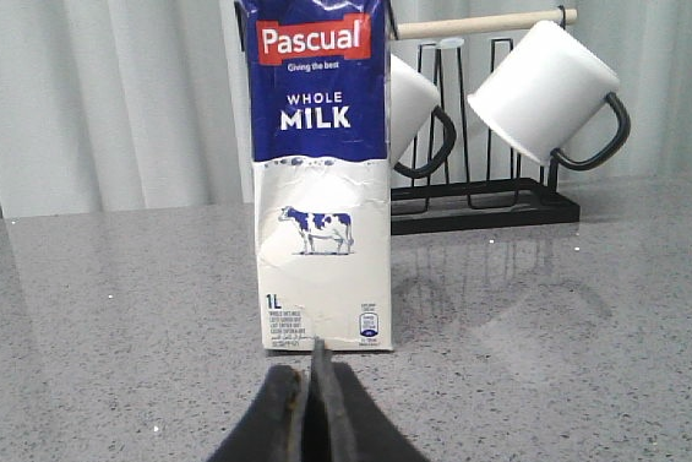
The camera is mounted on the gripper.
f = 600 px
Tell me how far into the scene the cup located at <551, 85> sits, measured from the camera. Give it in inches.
19.1 in

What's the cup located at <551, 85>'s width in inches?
4.6 in

